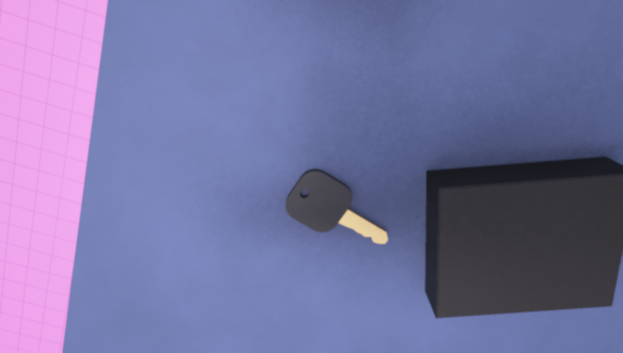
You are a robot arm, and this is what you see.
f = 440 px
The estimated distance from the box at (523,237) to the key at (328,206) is 3.3 inches.
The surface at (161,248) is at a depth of 8.3 inches.
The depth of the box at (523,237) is 7.2 inches.
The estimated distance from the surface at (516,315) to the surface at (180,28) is 8.3 inches.
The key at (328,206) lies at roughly 7.8 inches from the camera.
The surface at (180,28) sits 6.9 inches from the camera.
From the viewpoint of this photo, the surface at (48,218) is 8.1 inches away.
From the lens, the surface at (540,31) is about 6.9 inches away.
